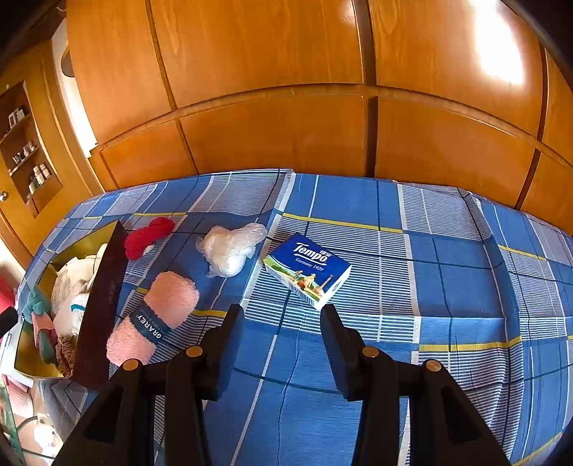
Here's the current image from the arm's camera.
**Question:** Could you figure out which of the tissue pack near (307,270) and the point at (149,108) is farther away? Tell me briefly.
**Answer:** The point at (149,108) is the farther one.

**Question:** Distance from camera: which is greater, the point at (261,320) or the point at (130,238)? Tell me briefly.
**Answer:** That's the point at (130,238).

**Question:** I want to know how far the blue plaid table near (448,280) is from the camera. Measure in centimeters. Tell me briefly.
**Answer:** Close to 20.0 centimeters.

